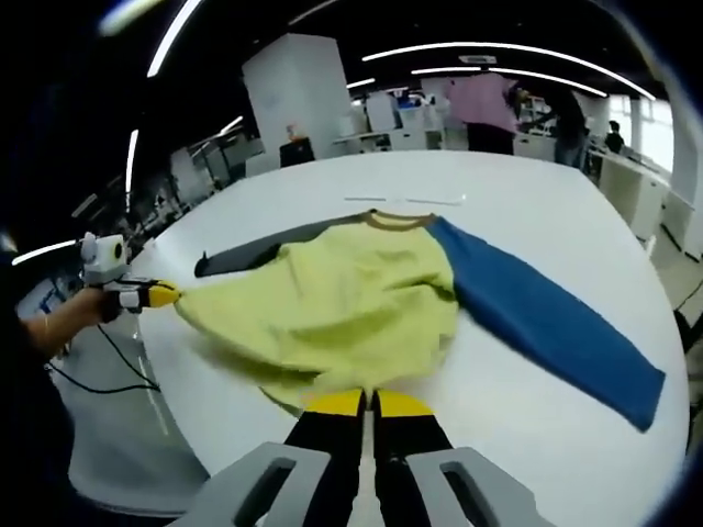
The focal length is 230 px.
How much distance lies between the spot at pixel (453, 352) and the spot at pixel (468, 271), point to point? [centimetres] They're about 10.6cm apart.
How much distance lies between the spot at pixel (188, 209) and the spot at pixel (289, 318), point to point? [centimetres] They're about 551.5cm apart.
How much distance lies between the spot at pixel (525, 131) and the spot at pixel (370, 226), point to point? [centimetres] They're about 221.8cm apart.
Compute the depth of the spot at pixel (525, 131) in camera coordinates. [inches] The spot at pixel (525, 131) sits about 55.7in away.
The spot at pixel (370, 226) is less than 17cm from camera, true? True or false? False
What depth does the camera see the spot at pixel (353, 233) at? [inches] It's about 15.3in away.
